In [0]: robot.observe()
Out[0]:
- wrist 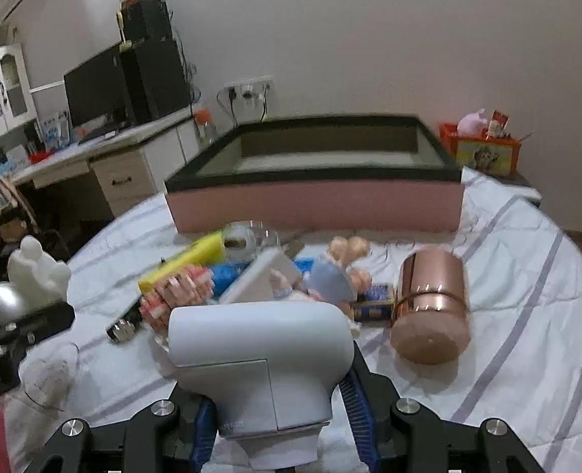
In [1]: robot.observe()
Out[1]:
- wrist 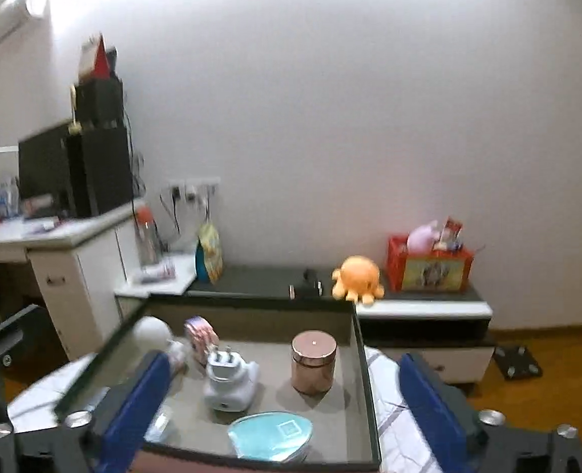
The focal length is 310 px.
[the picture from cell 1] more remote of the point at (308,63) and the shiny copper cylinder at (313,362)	The point at (308,63)
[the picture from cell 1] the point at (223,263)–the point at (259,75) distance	84.7cm
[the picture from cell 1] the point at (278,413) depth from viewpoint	23.3cm
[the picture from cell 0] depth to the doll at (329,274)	16.9cm
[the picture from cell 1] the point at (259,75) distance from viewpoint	115.6cm
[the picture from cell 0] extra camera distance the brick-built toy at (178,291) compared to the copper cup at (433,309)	3.1cm
